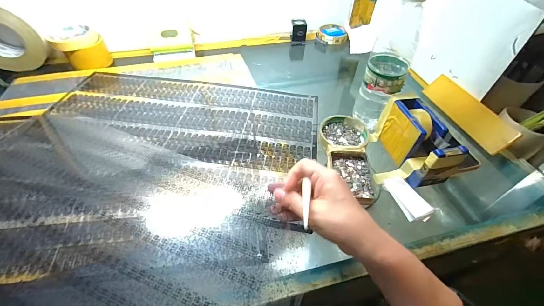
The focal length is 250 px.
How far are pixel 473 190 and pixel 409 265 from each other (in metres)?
0.435

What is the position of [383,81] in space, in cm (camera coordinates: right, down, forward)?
(17.3, -11.2, 39.3)

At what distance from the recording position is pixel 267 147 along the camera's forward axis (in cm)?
42.2

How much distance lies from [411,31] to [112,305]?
74.4cm

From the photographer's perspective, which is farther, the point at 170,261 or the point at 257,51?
the point at 257,51

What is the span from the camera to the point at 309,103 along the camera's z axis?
1.707 ft

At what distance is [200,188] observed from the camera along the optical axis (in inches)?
14.38

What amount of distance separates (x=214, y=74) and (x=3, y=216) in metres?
0.424

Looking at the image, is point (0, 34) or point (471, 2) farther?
point (0, 34)

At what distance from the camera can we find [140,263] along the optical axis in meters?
0.300

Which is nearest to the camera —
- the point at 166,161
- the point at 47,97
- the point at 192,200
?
the point at 192,200

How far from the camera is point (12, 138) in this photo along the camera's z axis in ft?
1.434

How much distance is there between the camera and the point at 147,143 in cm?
42.3

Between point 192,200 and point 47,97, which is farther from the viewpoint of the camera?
point 47,97

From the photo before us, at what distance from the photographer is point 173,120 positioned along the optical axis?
46.5 cm

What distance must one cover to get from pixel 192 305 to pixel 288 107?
36.8cm

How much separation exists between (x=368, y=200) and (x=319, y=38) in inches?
20.58

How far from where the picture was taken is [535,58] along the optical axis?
0.455 meters

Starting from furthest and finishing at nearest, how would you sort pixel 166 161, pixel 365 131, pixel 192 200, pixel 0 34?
1. pixel 0 34
2. pixel 365 131
3. pixel 166 161
4. pixel 192 200

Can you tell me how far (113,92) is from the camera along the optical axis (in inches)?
20.62

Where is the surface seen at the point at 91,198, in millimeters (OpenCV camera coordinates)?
(-250, 64, 352)

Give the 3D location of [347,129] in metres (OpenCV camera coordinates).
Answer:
(0.135, -0.042, 0.455)

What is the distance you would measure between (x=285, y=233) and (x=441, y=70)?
19.77 inches
